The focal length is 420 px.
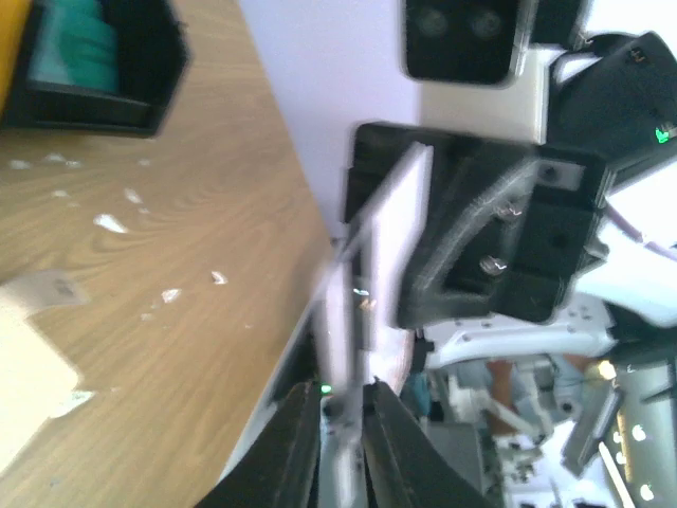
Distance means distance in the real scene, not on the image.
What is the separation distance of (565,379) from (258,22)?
34.29 inches

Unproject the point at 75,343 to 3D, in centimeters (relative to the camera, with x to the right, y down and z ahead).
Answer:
(-15.2, 5.0, 24.0)

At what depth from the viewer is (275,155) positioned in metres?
0.584

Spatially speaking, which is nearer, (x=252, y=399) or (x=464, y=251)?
(x=464, y=251)

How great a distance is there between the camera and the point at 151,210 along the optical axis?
12.84 inches

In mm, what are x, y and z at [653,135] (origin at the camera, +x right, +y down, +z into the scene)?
(150, -58, 195)

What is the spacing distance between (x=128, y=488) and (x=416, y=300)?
24.6cm

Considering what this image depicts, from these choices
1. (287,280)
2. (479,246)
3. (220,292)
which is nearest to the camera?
(479,246)

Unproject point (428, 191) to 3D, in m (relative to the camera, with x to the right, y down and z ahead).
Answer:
(0.028, -0.020, 0.125)

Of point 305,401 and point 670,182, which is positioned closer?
point 305,401

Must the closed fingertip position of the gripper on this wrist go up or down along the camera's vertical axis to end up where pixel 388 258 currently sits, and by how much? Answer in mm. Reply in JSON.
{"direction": "up", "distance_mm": 34}

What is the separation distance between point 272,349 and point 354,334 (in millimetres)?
373

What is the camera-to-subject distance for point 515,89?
15.1cm

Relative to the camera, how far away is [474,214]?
0.116 metres

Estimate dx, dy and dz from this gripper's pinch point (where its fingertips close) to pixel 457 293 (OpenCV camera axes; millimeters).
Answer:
(37, -23, 36)

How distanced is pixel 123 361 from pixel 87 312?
40 millimetres

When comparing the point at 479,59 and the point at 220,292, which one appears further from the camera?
the point at 220,292

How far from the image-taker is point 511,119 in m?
0.158

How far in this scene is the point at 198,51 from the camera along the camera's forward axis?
45.1 cm

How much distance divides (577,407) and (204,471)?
842mm

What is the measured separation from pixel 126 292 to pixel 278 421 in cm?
25.1

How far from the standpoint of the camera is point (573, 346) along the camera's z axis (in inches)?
16.95

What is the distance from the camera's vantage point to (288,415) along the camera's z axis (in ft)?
0.245

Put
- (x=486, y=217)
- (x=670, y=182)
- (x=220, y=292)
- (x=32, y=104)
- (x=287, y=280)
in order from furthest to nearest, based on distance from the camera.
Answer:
(x=670, y=182) > (x=287, y=280) > (x=220, y=292) > (x=32, y=104) > (x=486, y=217)

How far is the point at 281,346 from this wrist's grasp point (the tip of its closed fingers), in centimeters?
38.6

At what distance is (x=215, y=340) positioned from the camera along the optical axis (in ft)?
1.185

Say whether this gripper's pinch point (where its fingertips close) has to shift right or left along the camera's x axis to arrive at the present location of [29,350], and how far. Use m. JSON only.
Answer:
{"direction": "left", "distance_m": 0.162}
